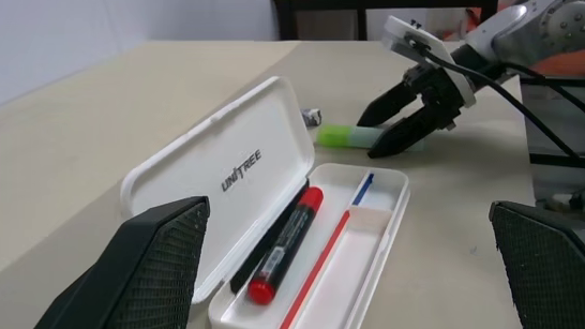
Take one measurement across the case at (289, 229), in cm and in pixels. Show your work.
Physical size ≈ 15.7 cm
Endpoints: (207, 119), (360, 324)
Apparent size = √((360 - 207)² + (324 - 119)²) = 256 px
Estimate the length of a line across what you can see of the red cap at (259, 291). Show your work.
Physical size ≈ 1.6 cm
Endpoints: (249, 287), (272, 298)
Apparent size = √((272 - 249)² + (298 - 287)²) = 25 px
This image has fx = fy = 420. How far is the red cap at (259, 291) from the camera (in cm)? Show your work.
Distance = focal length × physical size / apparent size = 420 × 1.6 / 25 = 26.9 cm
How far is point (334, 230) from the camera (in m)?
0.31
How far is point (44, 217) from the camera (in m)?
0.36
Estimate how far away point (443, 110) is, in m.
0.39
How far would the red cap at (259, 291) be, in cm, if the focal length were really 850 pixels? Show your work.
Distance = focal length × physical size / apparent size = 850 × 1.6 / 25 = 54.4 cm
